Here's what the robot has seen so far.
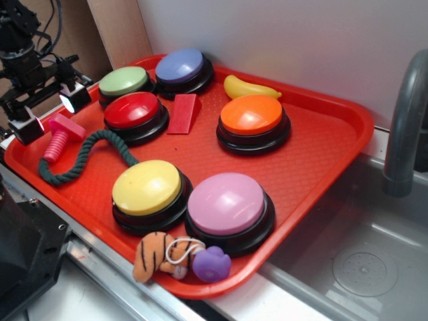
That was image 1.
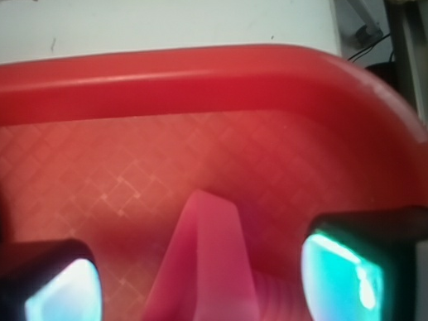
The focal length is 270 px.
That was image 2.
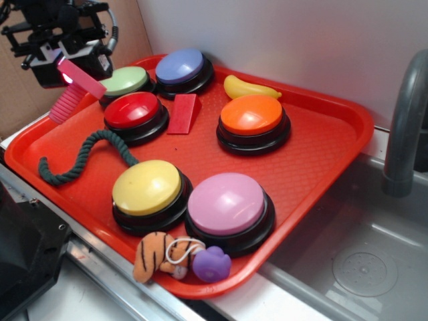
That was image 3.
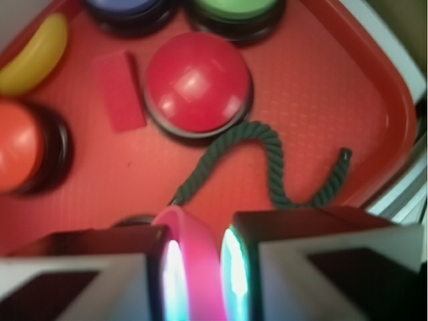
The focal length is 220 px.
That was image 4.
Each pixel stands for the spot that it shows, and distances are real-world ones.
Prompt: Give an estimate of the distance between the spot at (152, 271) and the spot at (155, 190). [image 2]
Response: 2.8 centimetres.

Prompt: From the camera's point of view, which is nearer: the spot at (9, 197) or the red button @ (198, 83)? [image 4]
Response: The red button @ (198, 83).

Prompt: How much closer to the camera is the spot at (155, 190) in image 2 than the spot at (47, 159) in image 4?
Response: 7.1 centimetres.

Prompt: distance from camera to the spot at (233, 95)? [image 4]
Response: 15.4 centimetres.

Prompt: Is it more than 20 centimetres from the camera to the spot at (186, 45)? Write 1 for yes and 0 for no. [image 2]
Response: 0

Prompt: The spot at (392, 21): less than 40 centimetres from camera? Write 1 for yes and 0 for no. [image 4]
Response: 1

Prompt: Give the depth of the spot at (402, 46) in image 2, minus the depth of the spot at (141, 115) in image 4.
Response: -8.6 centimetres.

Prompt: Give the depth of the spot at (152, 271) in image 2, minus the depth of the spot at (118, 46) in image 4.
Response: -9.7 centimetres.

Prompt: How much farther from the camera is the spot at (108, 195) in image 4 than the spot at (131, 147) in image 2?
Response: 9.1 centimetres.

